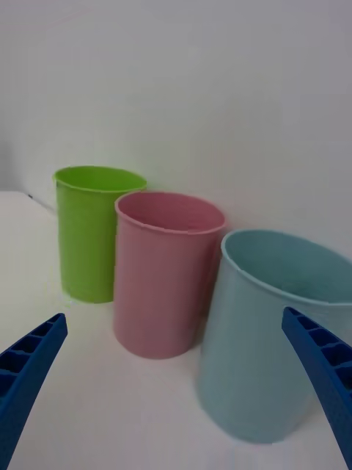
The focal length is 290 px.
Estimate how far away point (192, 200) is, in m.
0.486
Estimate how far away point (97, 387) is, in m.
0.388
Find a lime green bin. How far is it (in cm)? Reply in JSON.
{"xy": [86, 209], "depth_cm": 45.7}
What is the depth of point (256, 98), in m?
0.400
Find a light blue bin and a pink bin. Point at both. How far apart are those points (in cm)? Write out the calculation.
Light blue bin: at (247, 374), depth: about 31.5 cm
Pink bin: at (166, 261), depth: about 36.8 cm
Offset across the image: about 15.0 cm
Depth offset = 36.8 - 31.5 = 5.3 cm
Straight-line distance = sqrt(offset across the image^2 + depth offset^2) = sqrt(15.0^2 + 5.3^2) = 15.9 cm
